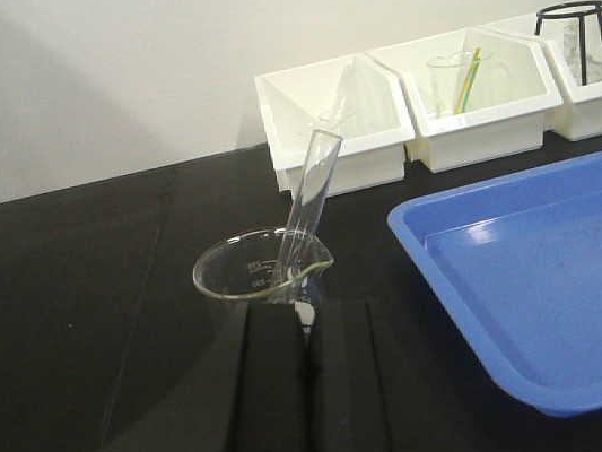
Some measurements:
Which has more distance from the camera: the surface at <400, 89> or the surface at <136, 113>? I'd go with the surface at <136, 113>.
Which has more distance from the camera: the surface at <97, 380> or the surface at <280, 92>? I'd go with the surface at <280, 92>.
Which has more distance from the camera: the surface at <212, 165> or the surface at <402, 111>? I'd go with the surface at <212, 165>.
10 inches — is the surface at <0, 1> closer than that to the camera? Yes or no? no
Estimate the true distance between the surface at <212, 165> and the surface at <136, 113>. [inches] Around 5.5 inches.
